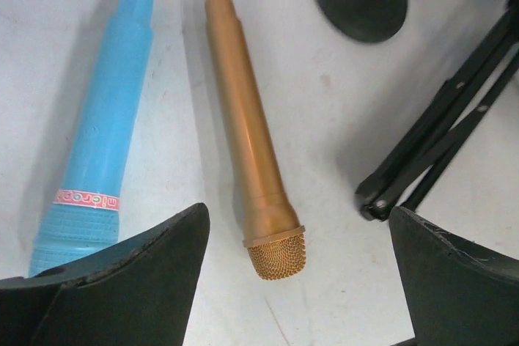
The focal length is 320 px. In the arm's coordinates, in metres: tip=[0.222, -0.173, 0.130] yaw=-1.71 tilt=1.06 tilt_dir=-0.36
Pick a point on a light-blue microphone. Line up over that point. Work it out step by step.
Light-blue microphone: at (78, 230)
Where the gripper would land: (255, 217)
Gap right in the picture ≈ -0.109 m
Gap up in the picture ≈ -0.008 m
Picture right, in the arm's axes = (cos(yaw), sin(yaw)) = (cos(-1.71), sin(-1.71)) = (-0.139, -0.990)
Picture up, in the arm's axes = (-sin(yaw), cos(yaw)) = (0.990, -0.139)
Move = gap right * picture right + gap up * picture up = -0.109 * (-0.139, -0.990) + (-0.008) * (0.990, -0.139) = (0.007, 0.109) m
New position = tip + move = (0.222, -0.173) + (0.007, 0.109) = (0.229, -0.064) m
Length of the move = sqrt(0.007^2 + 0.109^2) = 0.109 m
Lined up before the move (within 0.02 m)? 0.109 >= 0.02, so no
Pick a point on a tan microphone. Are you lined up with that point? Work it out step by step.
Tan microphone: at (273, 227)
Where the gripper would land: (255, 217)
Gap right in the picture ≈ 0.012 m
Gap up in the picture ≈ -0.007 m
Picture right, in the arm's axes = (cos(yaw), sin(yaw)) = (cos(-1.71), sin(-1.71)) = (-0.139, -0.990)
Picture up, in the arm's axes = (-sin(yaw), cos(yaw)) = (0.990, -0.139)
Move = gap right * picture right + gap up * picture up = 0.012 * (-0.139, -0.990) + (-0.007) * (0.990, -0.139) = (-0.009, -0.011) m
New position = tip + move = (0.222, -0.173) + (-0.009, -0.011) = (0.213, -0.184) m
Length of the move = sqrt((-0.009)^2 + (-0.011)^2) = 0.014 m
Lined up (within 0.02 m)? 0.014 < 0.02, so yes
